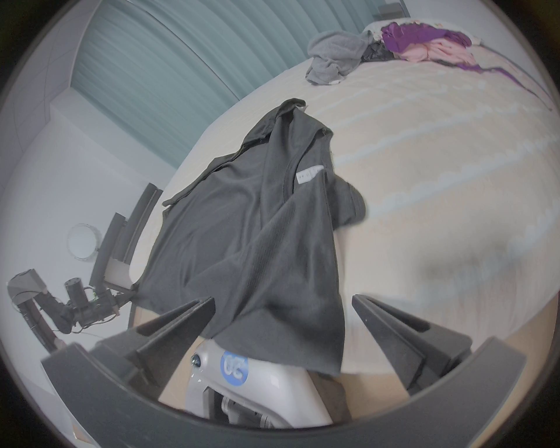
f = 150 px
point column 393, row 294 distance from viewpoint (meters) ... 0.08
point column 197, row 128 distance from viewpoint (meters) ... 1.56
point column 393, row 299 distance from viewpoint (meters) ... 0.08
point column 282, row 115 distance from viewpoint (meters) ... 0.25
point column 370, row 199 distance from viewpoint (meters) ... 0.12
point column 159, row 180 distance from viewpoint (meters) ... 1.96
